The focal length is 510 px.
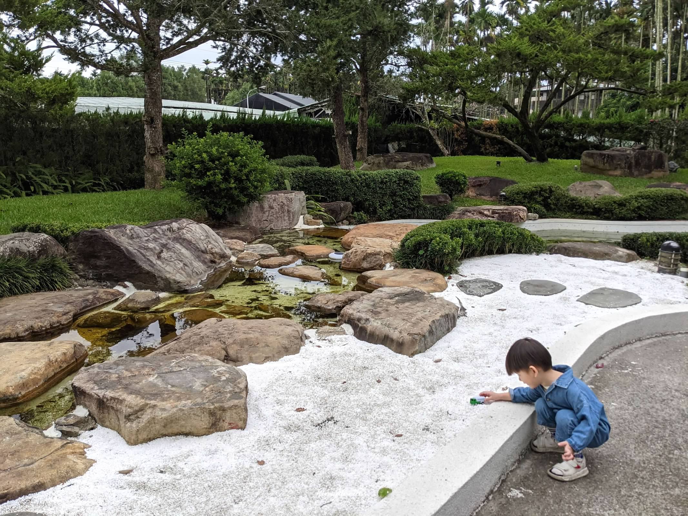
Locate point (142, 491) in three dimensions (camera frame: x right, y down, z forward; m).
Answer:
(-0.98, 1.14, 2.46)

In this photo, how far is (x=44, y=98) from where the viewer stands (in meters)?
12.1

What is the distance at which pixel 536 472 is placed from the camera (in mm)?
2756

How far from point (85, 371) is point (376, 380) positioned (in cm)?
200

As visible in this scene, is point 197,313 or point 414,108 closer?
point 197,313

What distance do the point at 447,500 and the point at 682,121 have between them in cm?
2008

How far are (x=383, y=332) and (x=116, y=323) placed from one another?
2.74 metres

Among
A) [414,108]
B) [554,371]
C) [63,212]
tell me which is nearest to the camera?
[554,371]

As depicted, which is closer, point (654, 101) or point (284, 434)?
point (284, 434)

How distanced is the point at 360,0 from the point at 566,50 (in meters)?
6.46

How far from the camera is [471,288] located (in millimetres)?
5789

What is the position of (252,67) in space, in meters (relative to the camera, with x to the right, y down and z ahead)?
(-2.75, -5.75, 15.24)

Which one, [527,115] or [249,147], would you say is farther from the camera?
[527,115]

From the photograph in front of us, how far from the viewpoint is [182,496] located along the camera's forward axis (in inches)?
95.6

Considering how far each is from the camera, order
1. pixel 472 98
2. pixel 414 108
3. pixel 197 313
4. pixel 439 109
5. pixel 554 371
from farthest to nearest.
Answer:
pixel 414 108 > pixel 439 109 > pixel 472 98 > pixel 197 313 > pixel 554 371

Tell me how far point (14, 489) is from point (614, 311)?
4.98m

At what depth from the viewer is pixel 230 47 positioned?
14.8 metres

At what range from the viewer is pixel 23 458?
2.63 m

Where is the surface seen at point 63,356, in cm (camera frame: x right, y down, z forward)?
(-221, 78, 398)

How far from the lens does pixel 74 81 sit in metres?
12.8

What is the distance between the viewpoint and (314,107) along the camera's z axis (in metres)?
27.0

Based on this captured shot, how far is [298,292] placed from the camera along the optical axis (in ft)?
19.8

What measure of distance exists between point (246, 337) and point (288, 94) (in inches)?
1149
